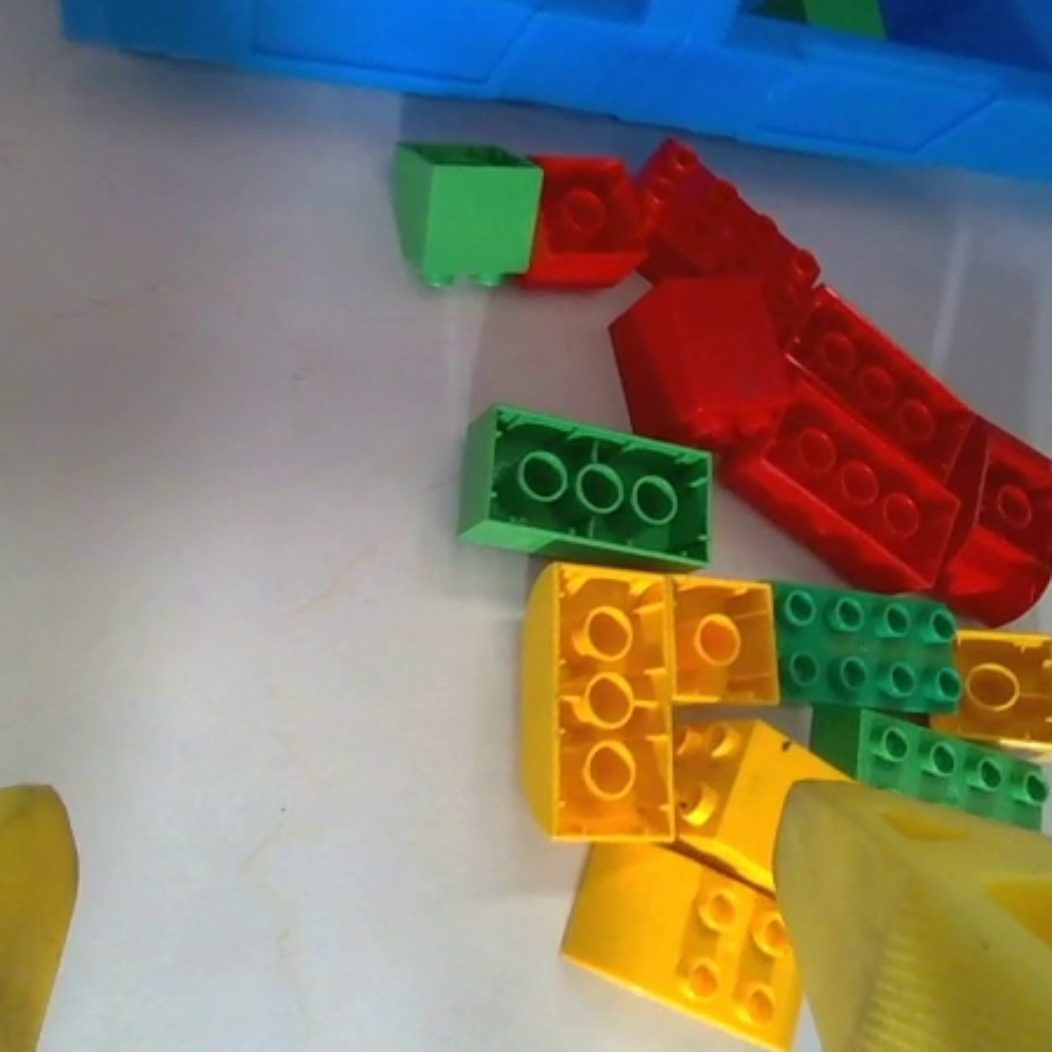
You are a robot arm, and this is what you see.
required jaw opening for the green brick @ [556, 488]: 35 mm.
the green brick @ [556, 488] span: 66 mm.
